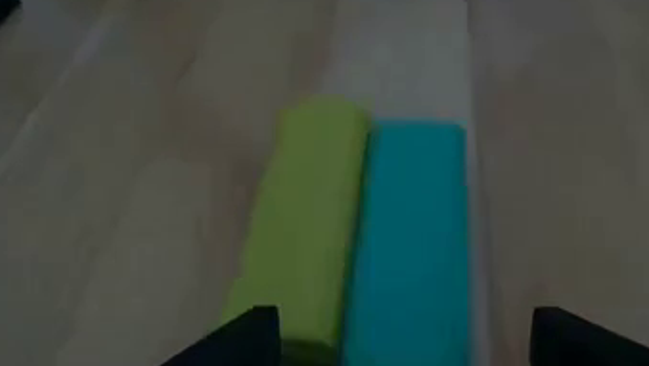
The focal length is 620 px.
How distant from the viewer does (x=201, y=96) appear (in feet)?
0.654

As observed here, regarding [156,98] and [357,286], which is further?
[156,98]

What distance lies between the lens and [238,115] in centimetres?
19.1

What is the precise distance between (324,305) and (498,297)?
4.0 centimetres

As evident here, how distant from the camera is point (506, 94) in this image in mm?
188

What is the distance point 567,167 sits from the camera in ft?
0.535

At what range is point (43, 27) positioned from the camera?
240 millimetres

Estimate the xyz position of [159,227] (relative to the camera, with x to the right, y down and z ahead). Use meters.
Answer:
(-0.042, 0.011, 0.160)

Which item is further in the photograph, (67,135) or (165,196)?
(67,135)

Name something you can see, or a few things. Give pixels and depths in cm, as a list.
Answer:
- teal-cyan block (410,255): 13.0 cm
- lime yellow-green block (303,228): 13.7 cm

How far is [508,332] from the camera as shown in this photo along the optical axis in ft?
0.421

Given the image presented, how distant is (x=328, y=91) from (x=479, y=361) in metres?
0.101

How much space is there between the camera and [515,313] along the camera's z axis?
132 mm

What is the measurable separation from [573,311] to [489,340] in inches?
0.80

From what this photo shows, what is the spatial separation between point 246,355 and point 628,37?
18.0cm

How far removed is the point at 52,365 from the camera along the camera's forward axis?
0.436 feet

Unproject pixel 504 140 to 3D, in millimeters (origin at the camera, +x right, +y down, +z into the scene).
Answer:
(50, -12, 173)
